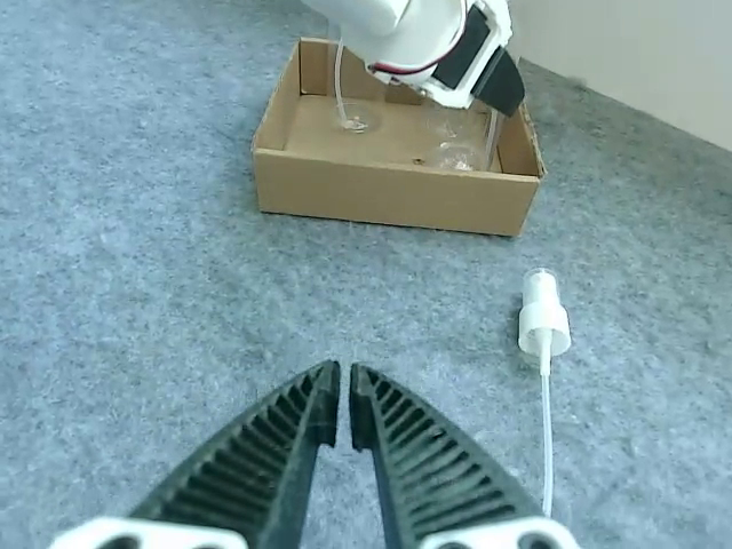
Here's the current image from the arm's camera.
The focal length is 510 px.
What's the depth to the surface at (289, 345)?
Approximately 23.6 cm.
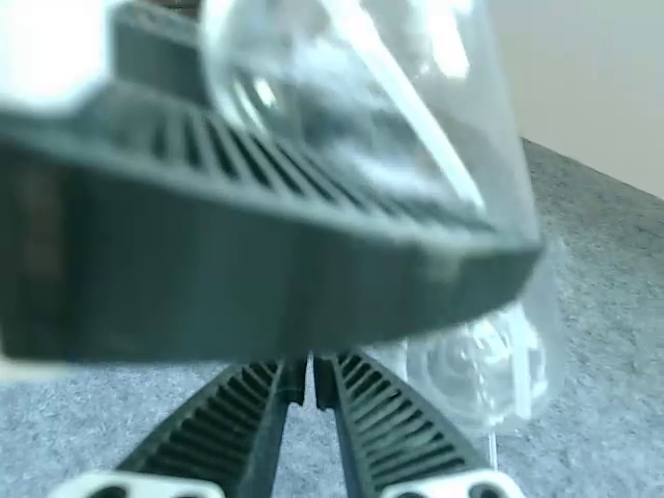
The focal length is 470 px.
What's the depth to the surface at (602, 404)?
Approximately 24.2 cm.
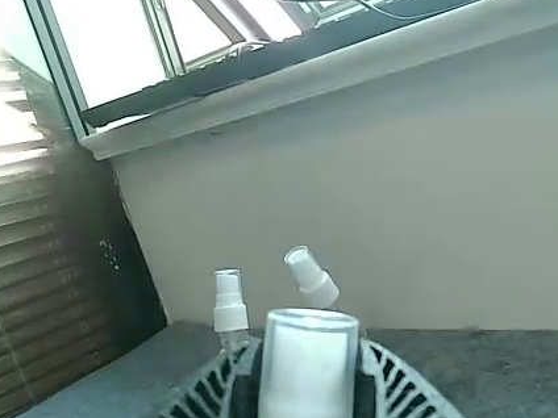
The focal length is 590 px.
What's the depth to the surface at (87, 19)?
Approximately 85.1 cm.
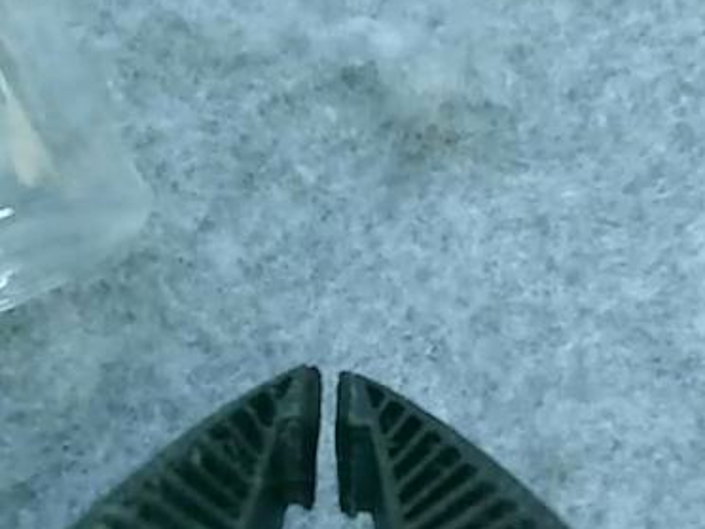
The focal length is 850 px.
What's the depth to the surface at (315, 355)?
Approximately 13.7 cm.
